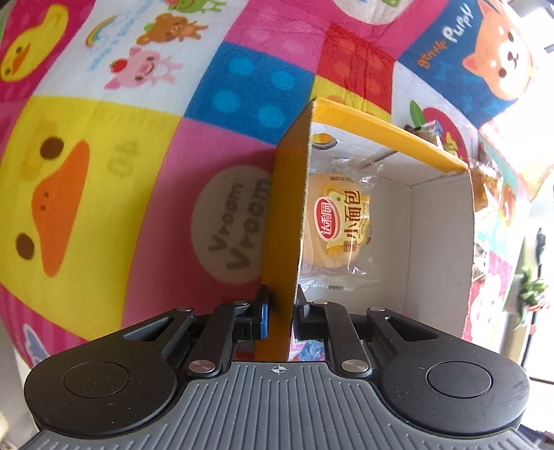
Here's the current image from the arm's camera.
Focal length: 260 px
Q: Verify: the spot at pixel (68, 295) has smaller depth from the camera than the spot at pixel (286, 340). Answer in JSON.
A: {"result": false}
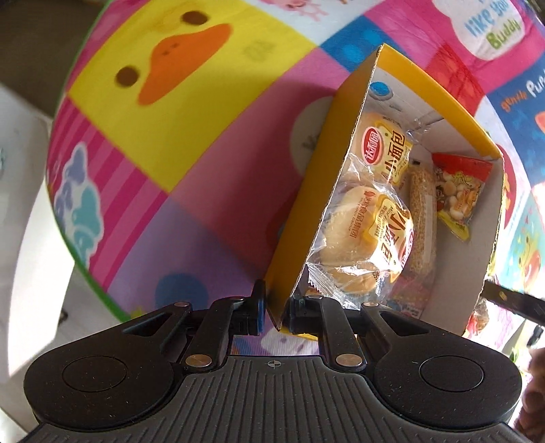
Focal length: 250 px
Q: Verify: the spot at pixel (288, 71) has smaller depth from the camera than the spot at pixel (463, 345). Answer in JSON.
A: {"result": false}
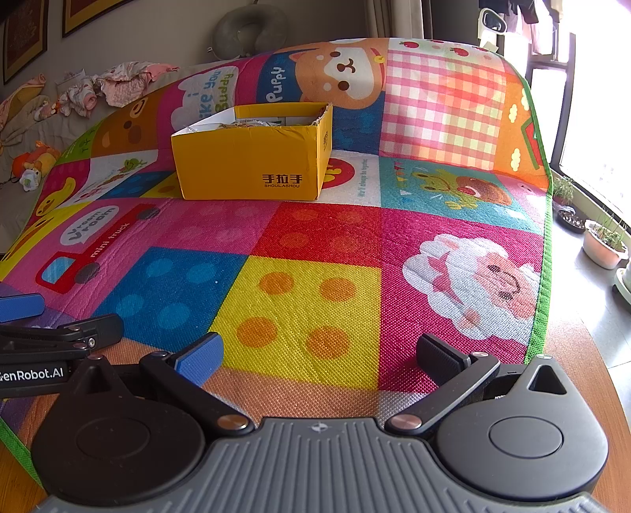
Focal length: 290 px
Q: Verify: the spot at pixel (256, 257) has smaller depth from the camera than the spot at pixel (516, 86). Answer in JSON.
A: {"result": true}
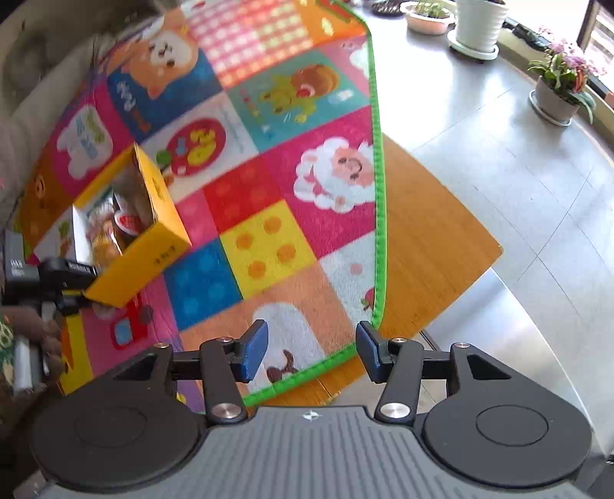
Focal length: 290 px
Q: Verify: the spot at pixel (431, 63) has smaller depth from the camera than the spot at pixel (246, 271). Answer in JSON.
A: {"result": false}
